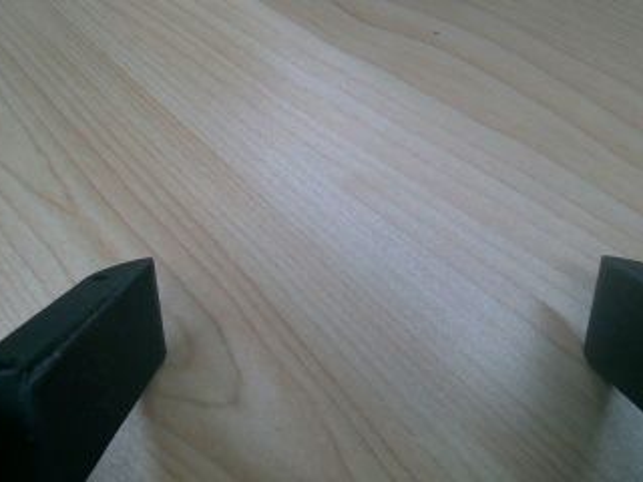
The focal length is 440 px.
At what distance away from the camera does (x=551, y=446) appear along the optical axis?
11.3 cm

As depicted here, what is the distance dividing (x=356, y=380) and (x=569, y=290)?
0.232 feet

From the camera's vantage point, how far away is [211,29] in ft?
0.60

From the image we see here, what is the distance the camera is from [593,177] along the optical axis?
148 millimetres

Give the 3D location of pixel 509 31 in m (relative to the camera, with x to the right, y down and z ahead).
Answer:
(0.079, -0.088, 0.180)

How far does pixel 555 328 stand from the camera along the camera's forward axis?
0.407 ft

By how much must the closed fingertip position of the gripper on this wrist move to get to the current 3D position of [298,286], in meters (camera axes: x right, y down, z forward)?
(-0.018, 0.007, 0.021)

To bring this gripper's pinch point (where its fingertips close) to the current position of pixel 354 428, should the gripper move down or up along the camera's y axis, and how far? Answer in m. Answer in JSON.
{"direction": "down", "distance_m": 0.043}

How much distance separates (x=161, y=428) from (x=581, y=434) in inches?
4.17

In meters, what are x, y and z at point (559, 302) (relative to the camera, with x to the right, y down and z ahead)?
(0.072, 0.018, 0.129)

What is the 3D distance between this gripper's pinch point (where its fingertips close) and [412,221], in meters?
0.04

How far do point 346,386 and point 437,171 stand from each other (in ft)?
0.26

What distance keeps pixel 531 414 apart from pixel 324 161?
10.0cm

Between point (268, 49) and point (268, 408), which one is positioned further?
point (268, 49)

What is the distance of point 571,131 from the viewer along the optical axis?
156 millimetres

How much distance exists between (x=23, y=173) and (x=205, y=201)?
0.07 metres

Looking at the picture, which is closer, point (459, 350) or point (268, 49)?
point (459, 350)

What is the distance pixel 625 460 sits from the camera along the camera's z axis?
110 millimetres

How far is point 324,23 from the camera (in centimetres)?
18.3

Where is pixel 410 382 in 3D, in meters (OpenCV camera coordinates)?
(0.025, 0.039, 0.120)

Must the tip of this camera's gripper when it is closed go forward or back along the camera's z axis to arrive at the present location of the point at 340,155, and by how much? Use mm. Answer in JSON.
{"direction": "forward", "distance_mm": 41}

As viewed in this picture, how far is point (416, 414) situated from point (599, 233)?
84mm

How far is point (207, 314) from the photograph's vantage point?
13.0 cm

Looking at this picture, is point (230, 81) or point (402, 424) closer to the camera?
point (402, 424)

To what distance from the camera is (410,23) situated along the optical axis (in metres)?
0.18
